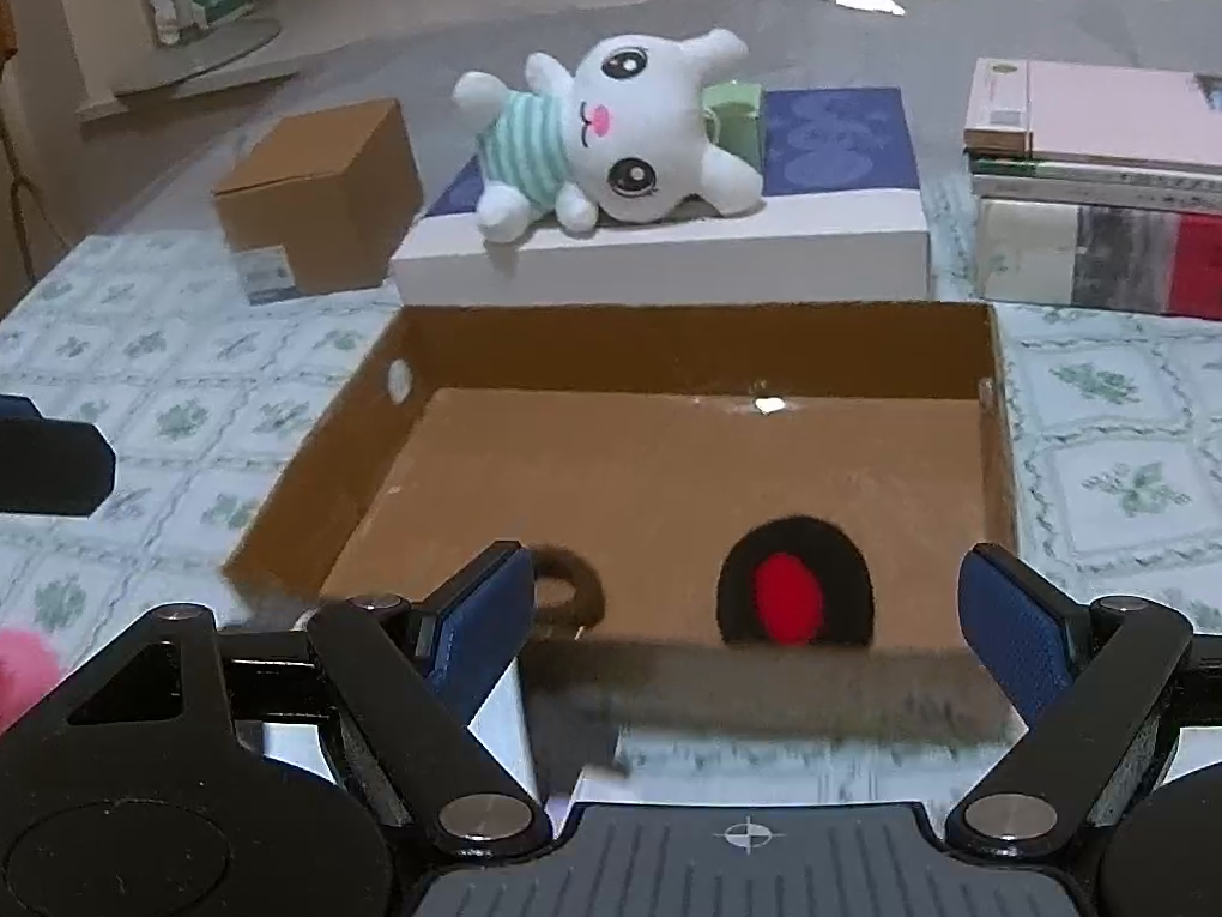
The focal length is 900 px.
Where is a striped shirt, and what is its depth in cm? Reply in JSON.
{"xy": [519, 150], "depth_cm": 56.0}
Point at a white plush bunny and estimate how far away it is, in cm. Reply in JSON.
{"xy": [612, 139], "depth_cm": 54.2}
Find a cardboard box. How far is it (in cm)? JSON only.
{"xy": [319, 204], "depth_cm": 62.4}
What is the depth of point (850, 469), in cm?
45.8
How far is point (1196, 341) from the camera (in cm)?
51.3
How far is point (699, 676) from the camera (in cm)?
31.1
